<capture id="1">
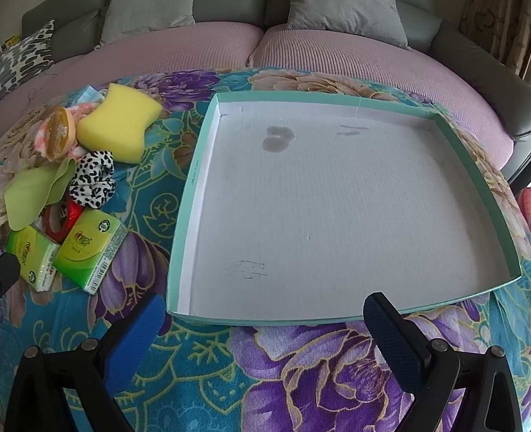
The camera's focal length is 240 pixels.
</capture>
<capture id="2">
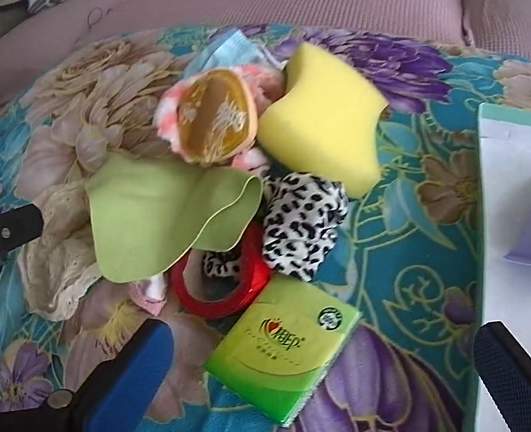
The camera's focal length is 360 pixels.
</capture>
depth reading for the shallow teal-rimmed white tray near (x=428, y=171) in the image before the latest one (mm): 217
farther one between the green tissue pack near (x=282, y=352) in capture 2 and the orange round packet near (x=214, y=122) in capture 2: orange round packet
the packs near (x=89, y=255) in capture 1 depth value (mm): 144
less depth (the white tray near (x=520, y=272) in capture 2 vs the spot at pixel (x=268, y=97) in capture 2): white tray near (x=520, y=272) in capture 2
